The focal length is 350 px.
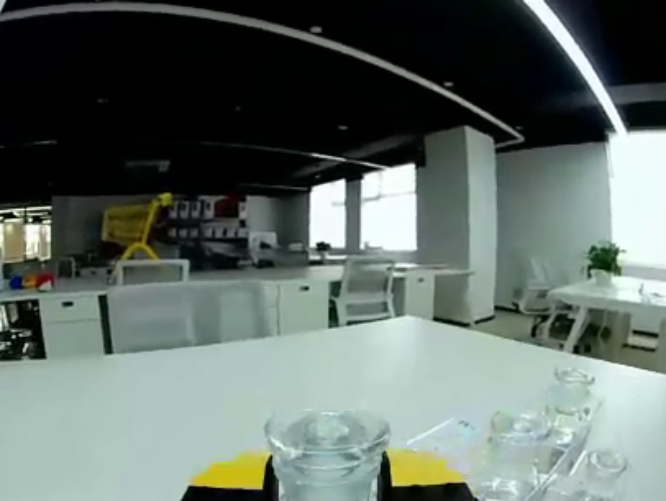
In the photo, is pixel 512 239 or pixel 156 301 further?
pixel 512 239

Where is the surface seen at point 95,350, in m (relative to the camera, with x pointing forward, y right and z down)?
(1.656, -1.420, 0.564)

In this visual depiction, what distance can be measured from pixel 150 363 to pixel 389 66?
3084mm

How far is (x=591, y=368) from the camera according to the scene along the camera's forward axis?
1.885 ft

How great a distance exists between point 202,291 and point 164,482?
615mm

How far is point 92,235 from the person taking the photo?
4.194m

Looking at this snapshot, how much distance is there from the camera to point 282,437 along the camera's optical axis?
89 mm

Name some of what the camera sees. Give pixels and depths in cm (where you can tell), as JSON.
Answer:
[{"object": "white bench", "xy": [69, 459], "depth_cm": 27.1}, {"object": "clear reagent rack", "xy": [537, 475]}]

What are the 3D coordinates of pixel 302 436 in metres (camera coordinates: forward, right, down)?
(0.091, -0.009, 0.054)

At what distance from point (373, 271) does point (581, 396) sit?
2.392 m

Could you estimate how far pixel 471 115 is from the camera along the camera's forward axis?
388.5 cm

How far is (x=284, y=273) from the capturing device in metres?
2.853

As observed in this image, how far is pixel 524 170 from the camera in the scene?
14.393ft

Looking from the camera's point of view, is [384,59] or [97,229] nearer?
[384,59]

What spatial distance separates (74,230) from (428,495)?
5474 mm

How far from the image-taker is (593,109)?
10.061 ft

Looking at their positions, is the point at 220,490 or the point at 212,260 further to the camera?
the point at 212,260

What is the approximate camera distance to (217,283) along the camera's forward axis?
88.7 cm
